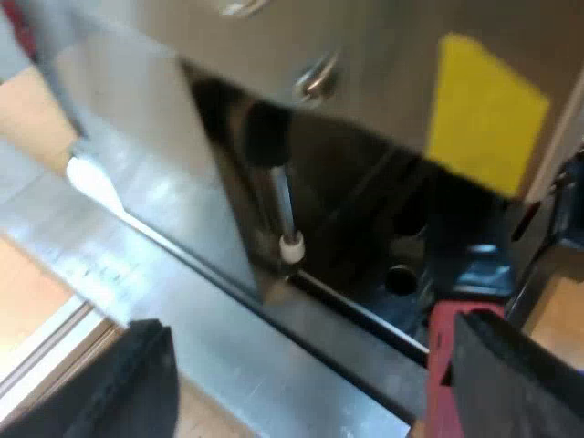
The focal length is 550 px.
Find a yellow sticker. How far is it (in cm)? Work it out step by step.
Position in the image: (488, 114)
Endpoints: (434, 97), (539, 135)
Span in pixels = sqrt((539 - 434)^2 + (135 - 97)^2) = 112 px
Physical span ≈ 2.6 cm
Depth = focal length * physical span / span in pixels = 550 * 2.6 / 112 = 12.8 cm
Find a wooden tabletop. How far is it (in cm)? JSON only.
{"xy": [33, 292], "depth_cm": 37.3}
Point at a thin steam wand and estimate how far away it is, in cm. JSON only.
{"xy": [281, 205], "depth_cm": 26.2}
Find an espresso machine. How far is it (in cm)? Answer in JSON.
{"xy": [274, 55], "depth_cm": 15.8}
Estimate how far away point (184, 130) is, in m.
0.222
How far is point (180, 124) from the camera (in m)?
0.221
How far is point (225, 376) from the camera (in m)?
0.298
